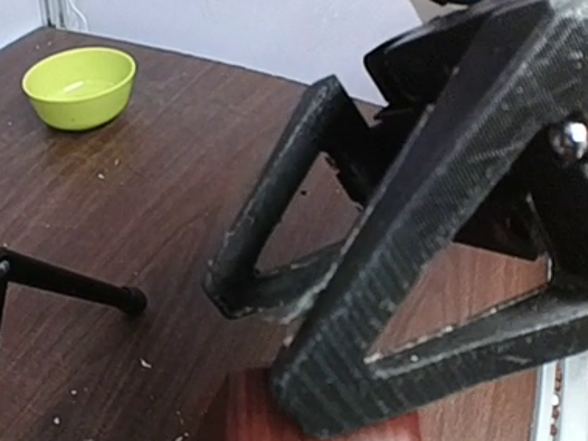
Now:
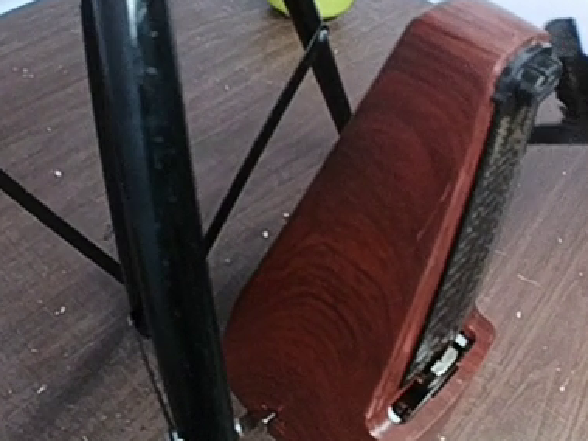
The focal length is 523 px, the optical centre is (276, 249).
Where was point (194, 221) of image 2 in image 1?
moved
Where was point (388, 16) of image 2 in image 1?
[174, 96]
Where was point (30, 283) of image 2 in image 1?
out of view
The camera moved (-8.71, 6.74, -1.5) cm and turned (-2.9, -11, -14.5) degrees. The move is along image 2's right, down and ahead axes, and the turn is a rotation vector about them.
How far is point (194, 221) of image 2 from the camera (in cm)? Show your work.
In image 1: it moved, so can't triangulate
Estimated depth ≈ 8.6 cm
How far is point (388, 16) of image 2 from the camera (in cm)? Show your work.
In image 1: (174, 96)
Lens distortion: too large to triangulate
Estimated depth ≈ 55.6 cm
